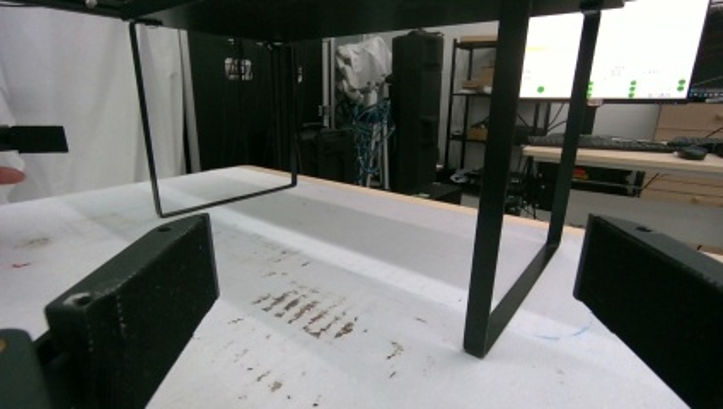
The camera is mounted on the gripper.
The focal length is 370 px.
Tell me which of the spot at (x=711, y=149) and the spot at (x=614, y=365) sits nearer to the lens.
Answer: the spot at (x=614, y=365)
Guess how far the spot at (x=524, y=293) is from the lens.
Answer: approximately 25.8 centimeters
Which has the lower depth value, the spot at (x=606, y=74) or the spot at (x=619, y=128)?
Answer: the spot at (x=606, y=74)
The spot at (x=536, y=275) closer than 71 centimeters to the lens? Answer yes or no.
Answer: yes
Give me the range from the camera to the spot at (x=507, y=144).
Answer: approximately 16.3 centimeters
